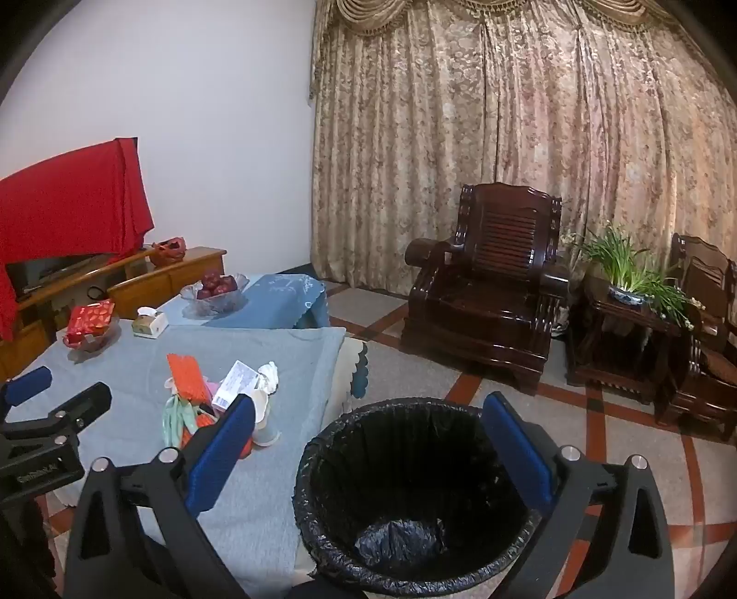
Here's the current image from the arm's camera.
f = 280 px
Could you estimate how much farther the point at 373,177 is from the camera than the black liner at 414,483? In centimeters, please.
175.5 centimetres.
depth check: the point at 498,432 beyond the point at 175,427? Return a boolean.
False
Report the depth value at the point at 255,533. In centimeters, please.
25.8 centimetres.
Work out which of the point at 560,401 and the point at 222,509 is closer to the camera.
The point at 222,509.
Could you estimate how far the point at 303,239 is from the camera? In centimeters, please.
275.6 centimetres.
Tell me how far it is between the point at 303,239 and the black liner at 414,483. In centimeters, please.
262.9 centimetres.
